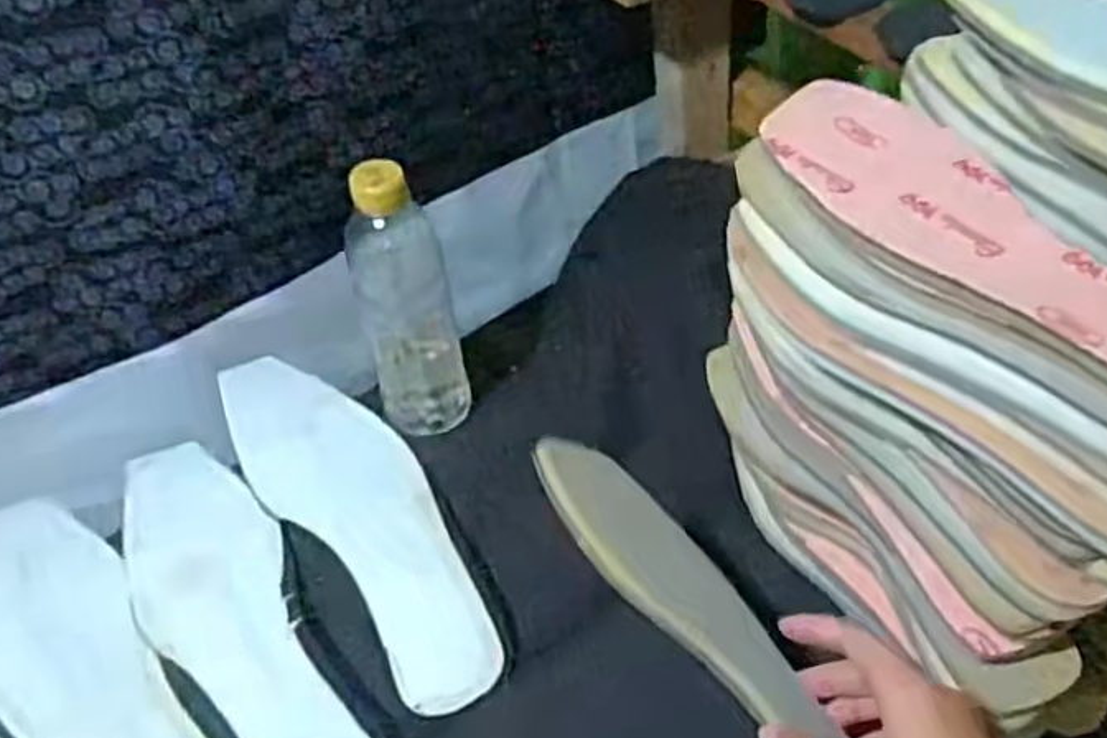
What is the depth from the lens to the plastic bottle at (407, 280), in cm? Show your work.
Opposite edges: (374, 157), (435, 436)
Physical size across the line of sight ≈ 16.9 cm
Size in pixels = √((435 - 374)² + (436 - 157)²) = 286 px
Focal length ≈ 1020 px
Distance from the camera = focal length · physical size / size in pixels = 1020 · 16.9 / 286 = 60.3 cm
